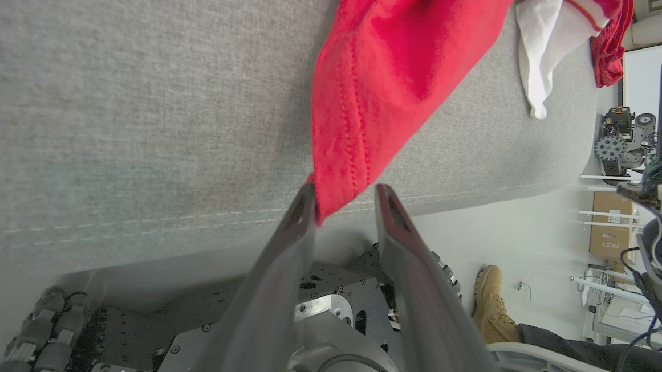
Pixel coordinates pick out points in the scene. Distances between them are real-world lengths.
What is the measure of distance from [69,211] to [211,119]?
0.06 meters

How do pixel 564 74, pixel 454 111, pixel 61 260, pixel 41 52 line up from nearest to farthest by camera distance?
pixel 41 52 < pixel 61 260 < pixel 454 111 < pixel 564 74

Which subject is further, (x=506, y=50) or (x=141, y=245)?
(x=506, y=50)

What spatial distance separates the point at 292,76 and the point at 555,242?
1.77 m

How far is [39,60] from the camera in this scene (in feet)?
0.24

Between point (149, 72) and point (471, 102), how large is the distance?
0.20 m

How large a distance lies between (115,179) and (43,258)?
0.04 meters

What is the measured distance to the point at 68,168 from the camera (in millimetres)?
87

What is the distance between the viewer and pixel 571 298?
5.403 ft

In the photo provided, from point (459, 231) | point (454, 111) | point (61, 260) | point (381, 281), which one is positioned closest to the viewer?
point (61, 260)

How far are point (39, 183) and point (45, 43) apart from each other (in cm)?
4.2

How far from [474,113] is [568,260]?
6.370 feet

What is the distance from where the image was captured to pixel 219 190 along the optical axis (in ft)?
0.38

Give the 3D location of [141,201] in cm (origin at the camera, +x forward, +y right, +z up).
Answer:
(10.2, -6.9, -0.6)

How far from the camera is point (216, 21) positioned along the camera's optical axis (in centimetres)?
9.7

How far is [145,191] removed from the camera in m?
0.10

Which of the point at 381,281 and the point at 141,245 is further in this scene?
the point at 381,281

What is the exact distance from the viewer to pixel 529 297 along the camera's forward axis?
1.20 metres

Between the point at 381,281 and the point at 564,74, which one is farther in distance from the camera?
the point at 381,281

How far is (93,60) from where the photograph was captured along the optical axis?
0.266 ft

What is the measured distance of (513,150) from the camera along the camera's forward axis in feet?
0.89

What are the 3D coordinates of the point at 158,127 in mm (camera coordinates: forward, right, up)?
(97, -60, 21)

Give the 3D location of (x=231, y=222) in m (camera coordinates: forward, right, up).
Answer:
(0.126, -0.044, -0.016)
